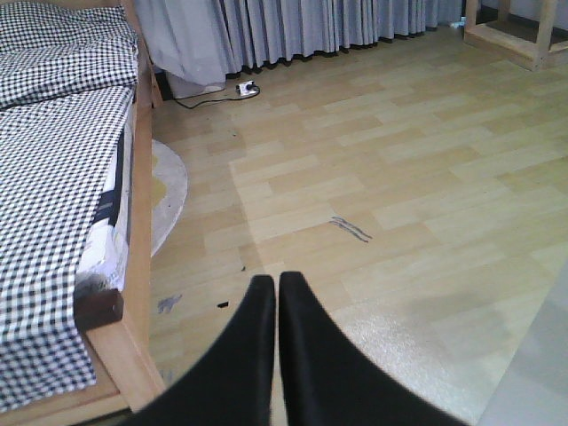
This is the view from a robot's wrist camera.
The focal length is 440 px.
**In this photo, does the spot at pixel 477,373 lie less than 180 centimetres from the point the shot was taken from?**
yes

**The spot at pixel 222,160 is how far from the spot at pixel 417,185? In centimeters, please. Just the number.**
89.4

**Give me the depth of the spot at pixel 417,185. In centimeters, please. Just the number.**
171.6

**Taking depth into account, what's the distance between the spot at pixel 312,370 and the spot at pixel 462,339? In centimeters, please. Just the number.**
123.4

**What's the camera depth reading for the spot at pixel 462,339? In centimeters, please. Just the number.**
115.5

**Of the two, the spot at pixel 304,319 and the spot at pixel 23,95, which one is farther back?**
spot at pixel 23,95

